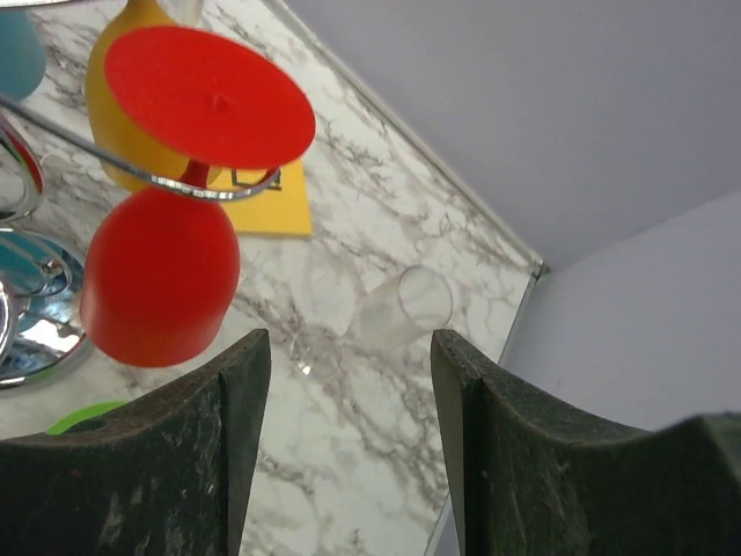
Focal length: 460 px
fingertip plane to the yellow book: 32.9cm.
